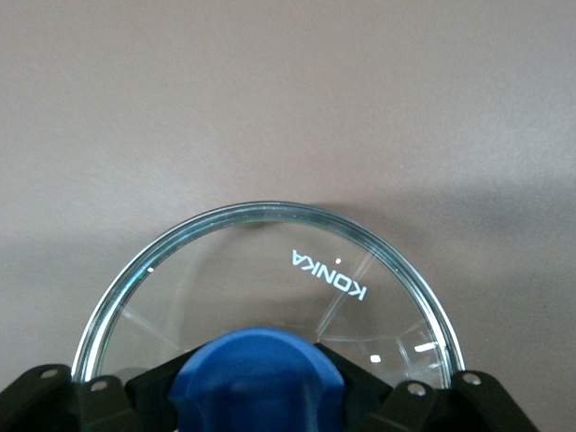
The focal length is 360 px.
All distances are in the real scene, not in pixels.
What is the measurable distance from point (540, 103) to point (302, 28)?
148 millimetres

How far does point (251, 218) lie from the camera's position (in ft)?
0.600

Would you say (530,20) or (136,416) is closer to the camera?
(136,416)

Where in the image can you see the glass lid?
(271, 272)

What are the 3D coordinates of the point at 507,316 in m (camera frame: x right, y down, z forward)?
(0.133, 0.061, 0.215)

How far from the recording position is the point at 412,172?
0.218 meters

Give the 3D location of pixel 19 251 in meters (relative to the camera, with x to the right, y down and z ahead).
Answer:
(-0.178, 0.023, 0.238)

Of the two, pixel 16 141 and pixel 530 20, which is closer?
pixel 530 20

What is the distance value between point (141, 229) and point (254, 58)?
12.9 cm

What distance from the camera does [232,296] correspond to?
0.224m

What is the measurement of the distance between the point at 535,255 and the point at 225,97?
0.211 m

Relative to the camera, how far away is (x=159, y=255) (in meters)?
0.173

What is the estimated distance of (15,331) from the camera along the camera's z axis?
0.788 feet

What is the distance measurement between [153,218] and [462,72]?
0.209 metres

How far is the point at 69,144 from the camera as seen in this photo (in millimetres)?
234

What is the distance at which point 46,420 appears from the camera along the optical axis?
0.093 meters

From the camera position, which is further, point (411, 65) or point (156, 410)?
point (411, 65)

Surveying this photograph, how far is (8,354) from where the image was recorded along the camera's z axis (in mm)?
241
